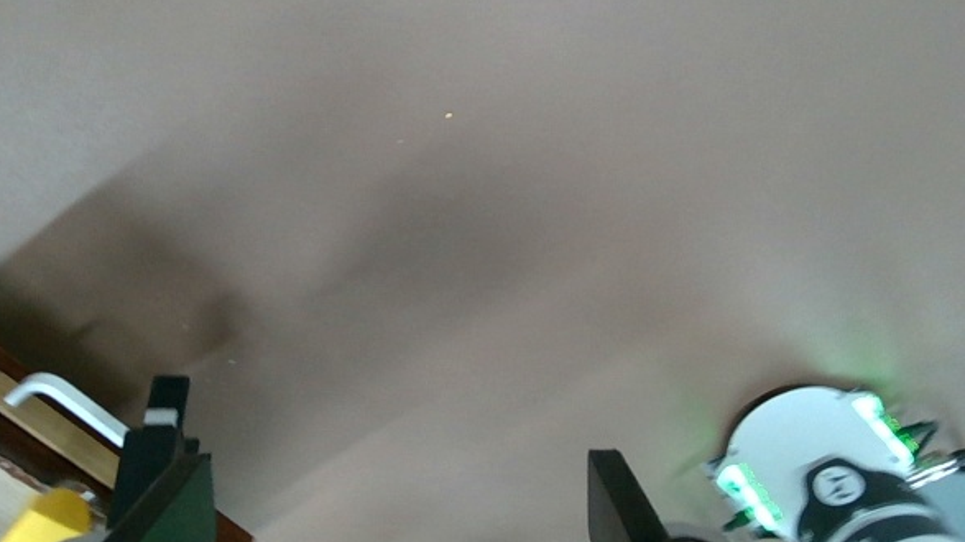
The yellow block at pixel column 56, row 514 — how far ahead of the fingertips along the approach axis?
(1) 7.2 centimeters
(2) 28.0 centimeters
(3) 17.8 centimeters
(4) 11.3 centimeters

(2)

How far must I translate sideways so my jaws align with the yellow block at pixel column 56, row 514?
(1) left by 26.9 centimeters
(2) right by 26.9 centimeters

(1)

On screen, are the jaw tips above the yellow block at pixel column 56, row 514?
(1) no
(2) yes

(2)

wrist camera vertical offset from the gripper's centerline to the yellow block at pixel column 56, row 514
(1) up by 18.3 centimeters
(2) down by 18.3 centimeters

(2)

